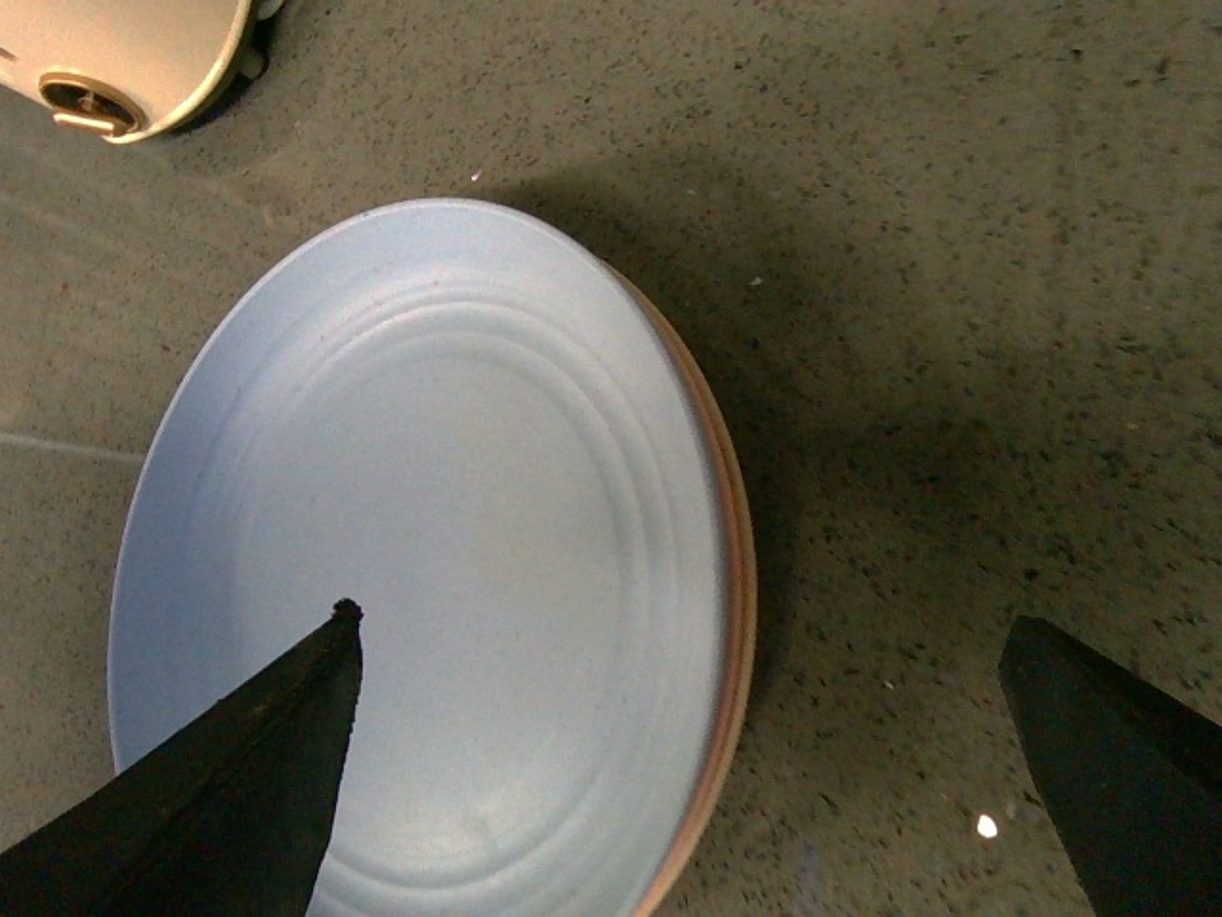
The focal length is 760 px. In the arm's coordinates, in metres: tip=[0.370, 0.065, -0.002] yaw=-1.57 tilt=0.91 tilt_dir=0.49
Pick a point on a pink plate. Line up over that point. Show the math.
Pink plate: pixel (736, 575)
Going straight down, the gripper lands at: (851, 650)
Offset right in the image: about -0.016 m
Offset up in the image: about 0.015 m
Image right, in the arm's axes = (cos(yaw), sin(yaw)) = (cos(-1.57), sin(-1.57)) = (0.001, -1.000)
Image up, in the arm's axes = (-sin(yaw), cos(yaw)) = (1.000, 0.001)
Move = offset right * image right + offset up * image up = -0.016 * (0.001, -1.000) + 0.015 * (1.000, 0.001) = (0.015, 0.016) m
New position = tip + move = (0.370, 0.065) + (0.015, 0.016) = (0.385, 0.081) m
Length of the move = sqrt(0.015^2 + 0.016^2) = 0.022 m
Lined up to begin with (within 0.02 m)? 0.022 >= 0.02, so no
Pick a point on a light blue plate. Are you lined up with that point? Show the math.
Light blue plate: pixel (430, 595)
Going straight down, the gripper lands at: (851, 650)
Offset right in the image: about -0.115 m
Offset up in the image: about 0.014 m
Image right, in the arm's axes = (cos(yaw), sin(yaw)) = (cos(-1.57), sin(-1.57)) = (0.001, -1.000)
Image up, in the arm's axes = (-sin(yaw), cos(yaw)) = (1.000, 0.001)
Move = offset right * image right + offset up * image up = -0.115 * (0.001, -1.000) + 0.014 * (1.000, 0.001) = (0.014, 0.115) m
New position = tip + move = (0.370, 0.065) + (0.014, 0.115) = (0.384, 0.180) m
Length of the move = sqrt(0.014^2 + 0.115^2) = 0.116 m
Lined up (within 0.02 m)? 0.116 >= 0.02, so no
